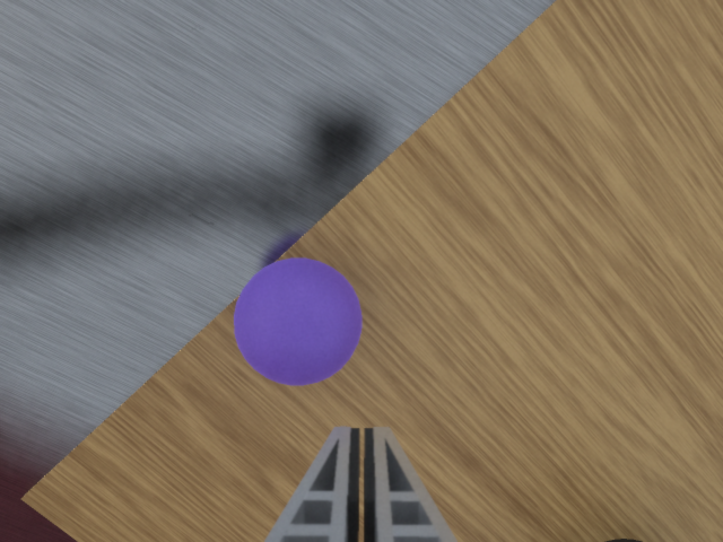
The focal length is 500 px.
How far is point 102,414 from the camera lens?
0.612 feet

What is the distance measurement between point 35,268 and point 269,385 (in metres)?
0.091

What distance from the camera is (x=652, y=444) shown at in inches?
7.70

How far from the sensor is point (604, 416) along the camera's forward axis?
191mm

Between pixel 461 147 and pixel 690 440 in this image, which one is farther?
pixel 690 440

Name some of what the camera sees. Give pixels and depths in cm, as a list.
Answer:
- ball (297, 321): 13.6 cm

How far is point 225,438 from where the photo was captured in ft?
0.616

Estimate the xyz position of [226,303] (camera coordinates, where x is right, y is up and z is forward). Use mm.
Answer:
(-48, -12, 177)

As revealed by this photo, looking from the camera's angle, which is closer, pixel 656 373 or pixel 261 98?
pixel 261 98

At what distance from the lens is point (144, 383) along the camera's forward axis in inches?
7.24

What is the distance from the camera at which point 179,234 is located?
0.170m

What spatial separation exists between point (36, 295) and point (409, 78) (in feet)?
0.487

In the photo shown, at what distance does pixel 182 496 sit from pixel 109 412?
0.043 metres

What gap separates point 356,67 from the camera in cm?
15.9

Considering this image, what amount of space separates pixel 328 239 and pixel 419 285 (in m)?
0.036

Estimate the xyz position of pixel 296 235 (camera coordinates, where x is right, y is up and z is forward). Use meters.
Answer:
(-0.023, 0.012, 0.172)

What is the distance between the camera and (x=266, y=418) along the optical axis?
0.611 feet
